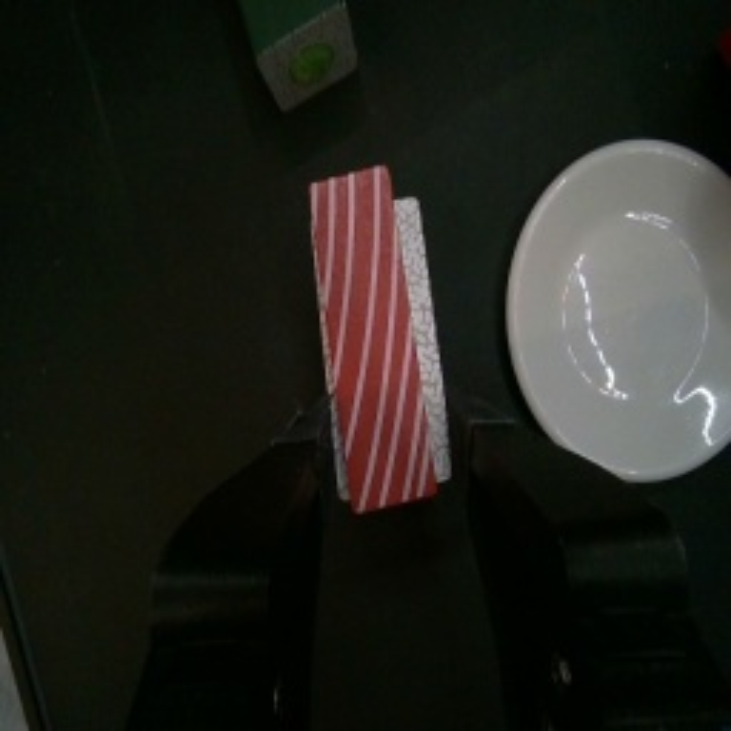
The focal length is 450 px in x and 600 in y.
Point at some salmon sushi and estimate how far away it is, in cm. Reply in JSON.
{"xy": [372, 341], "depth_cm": 13.0}
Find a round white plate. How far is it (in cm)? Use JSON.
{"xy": [635, 301], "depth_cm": 17.2}
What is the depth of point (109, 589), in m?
0.194
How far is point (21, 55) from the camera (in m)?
0.215
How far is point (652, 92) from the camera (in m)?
0.177
